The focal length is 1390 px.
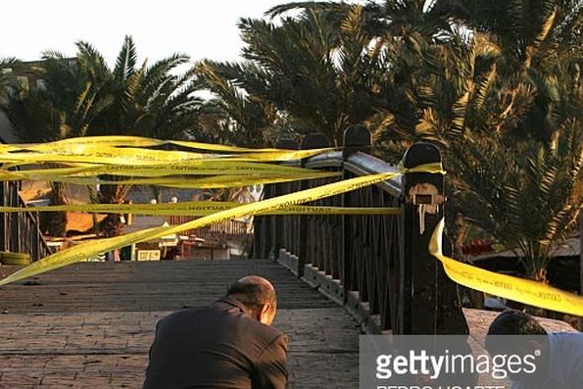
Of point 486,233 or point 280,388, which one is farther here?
point 486,233

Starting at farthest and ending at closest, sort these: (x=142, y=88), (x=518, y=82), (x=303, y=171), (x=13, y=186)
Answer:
(x=142, y=88) > (x=518, y=82) > (x=13, y=186) > (x=303, y=171)

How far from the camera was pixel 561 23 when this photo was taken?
29628mm

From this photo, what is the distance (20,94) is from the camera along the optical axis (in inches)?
1364

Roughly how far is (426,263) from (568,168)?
17650 millimetres

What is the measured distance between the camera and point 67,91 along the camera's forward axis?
33794mm

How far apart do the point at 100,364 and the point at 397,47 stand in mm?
20998

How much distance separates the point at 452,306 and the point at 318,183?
14.6 feet

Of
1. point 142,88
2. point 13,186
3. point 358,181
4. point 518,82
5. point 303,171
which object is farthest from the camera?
point 142,88

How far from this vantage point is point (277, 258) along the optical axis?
14.9m

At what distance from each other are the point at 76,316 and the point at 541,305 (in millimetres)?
6237

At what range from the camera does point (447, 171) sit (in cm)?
2555

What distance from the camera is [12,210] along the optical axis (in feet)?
25.1

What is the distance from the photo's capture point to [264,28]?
89.7ft

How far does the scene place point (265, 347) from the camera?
15.8 ft

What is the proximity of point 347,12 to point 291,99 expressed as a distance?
462cm

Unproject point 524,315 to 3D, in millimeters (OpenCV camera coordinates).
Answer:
(865, 448, 5183)

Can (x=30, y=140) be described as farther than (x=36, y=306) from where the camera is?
Yes

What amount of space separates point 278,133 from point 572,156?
6855 mm

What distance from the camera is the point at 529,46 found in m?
29.3

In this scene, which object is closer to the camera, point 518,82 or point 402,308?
point 402,308

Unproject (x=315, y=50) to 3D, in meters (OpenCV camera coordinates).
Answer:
(0.44, -2.74, 26.62)

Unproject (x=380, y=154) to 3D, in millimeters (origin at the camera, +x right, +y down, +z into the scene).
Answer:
(1742, -783, 27357)
